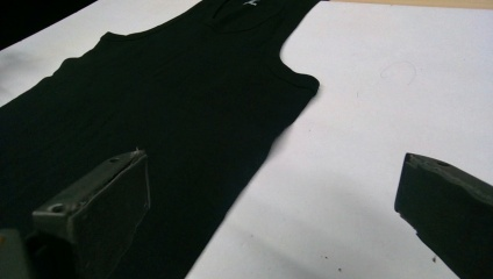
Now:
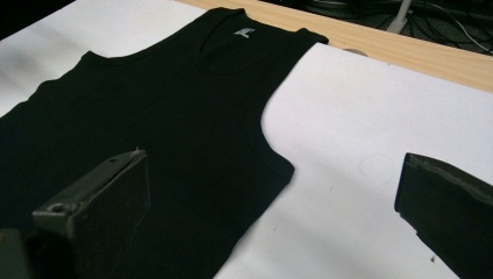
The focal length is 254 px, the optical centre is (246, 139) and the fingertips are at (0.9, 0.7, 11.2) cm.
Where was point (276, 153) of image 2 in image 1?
[300, 74]
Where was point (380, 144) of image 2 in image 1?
[398, 57]
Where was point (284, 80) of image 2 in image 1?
[296, 28]
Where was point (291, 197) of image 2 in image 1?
[319, 105]
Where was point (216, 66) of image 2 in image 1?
[230, 27]
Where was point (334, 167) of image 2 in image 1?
[357, 79]
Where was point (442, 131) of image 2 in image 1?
[453, 41]
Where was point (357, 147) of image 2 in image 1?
[376, 62]
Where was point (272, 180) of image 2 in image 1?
[300, 93]
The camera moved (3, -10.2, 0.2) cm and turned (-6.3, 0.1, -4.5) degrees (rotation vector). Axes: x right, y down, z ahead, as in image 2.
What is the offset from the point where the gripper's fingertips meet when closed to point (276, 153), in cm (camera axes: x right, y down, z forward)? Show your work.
Match in image 1: (300, 74)
Lens distortion: small
With the camera's turn undone = (300, 74) rotated by (6.3, -0.1, 4.5) degrees = (308, 48)
Shift in y = 48 - 153 = -105 px
Pixels from centre = 48 - 139 = -91 px
Depth = (focal length * move down - pixels from centre * move ahead) / shift = (254 * (-10.2) - (-91) * 0.2) / (-105) = (-2590.8 - (-18.2)) / (-105) = -2572.6 / (-105) = 24.5 cm
Right of the camera = (x - centre x) * depth / focal length = (276 - 246) * 24.5 / 254 = 2.9 cm
Down from the camera = (y - centre y) * depth / focal length = (153 - 139) * 24.5 / 254 = 1.4 cm
Offset = (right, down, depth) - fingertips = (2.9, 1.4, 24.5) - (0.9, 0.7, 11.2) = (2.0, 0.7, 13.3) cm
Between the fingers? no
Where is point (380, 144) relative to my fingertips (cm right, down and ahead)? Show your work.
Match in image 1: (398, 57)
Lens distortion: small
With the camera's turn undone = (398, 57) rotated by (6.3, -0.1, 4.5) degrees = (411, 38)
Shift in y = 38 - 144 = -106 px
Pixels from centre = 38 - 139 = -101 px
Depth = (focal length * move down - pixels from centre * move ahead) / shift = (254 * (-10.2) - (-101) * 0.2) / (-106) = (-2590.8 - (-20.2)) / (-106) = -2570.6 / (-106) = 24.3 cm
Right of the camera = (x - centre x) * depth / focal length = (380 - 246) * 24.3 / 254 = 12.8 cm
Down from the camera = (y - centre y) * depth / focal length = (144 - 139) * 24.3 / 254 = 0.5 cm
Offset = (right, down, depth) - fingertips = (12.8, 0.5, 24.3) - (0.9, 0.7, 11.2) = (11.9, -0.2, 13.1) cm
Between the fingers? no
